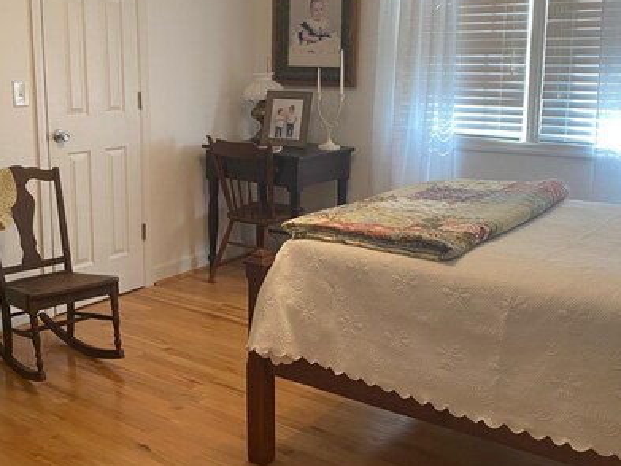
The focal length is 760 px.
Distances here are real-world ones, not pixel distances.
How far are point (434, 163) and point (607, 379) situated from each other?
2.55 meters

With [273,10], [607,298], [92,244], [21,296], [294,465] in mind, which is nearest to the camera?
[607,298]

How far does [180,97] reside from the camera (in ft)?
14.8

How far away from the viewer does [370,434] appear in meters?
2.80

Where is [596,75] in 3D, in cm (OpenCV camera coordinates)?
(144, -79, 386)

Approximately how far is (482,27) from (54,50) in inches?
89.1

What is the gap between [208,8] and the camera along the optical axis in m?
4.64

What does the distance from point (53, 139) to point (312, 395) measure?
6.11 ft

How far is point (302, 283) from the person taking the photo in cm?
234

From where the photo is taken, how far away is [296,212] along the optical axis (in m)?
4.38

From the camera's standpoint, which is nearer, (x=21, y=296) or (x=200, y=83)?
(x=21, y=296)

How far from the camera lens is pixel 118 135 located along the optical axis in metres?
4.15

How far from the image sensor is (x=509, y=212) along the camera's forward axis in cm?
250

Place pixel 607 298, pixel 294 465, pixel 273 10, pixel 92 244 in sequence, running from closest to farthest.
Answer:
1. pixel 607 298
2. pixel 294 465
3. pixel 92 244
4. pixel 273 10

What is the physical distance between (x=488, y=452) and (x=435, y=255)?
3.02 feet

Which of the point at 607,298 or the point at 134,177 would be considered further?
the point at 134,177

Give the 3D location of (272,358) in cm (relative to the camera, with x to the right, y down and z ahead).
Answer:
(-12, 39, 241)

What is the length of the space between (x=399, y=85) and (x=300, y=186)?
0.81 metres

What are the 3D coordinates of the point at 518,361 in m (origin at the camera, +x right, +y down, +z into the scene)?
(0.53, 0.33, 2.00)

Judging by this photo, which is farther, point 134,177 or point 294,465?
point 134,177

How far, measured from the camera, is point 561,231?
248cm

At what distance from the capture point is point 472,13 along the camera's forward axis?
413 cm

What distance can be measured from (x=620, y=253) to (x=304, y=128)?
2.67 metres
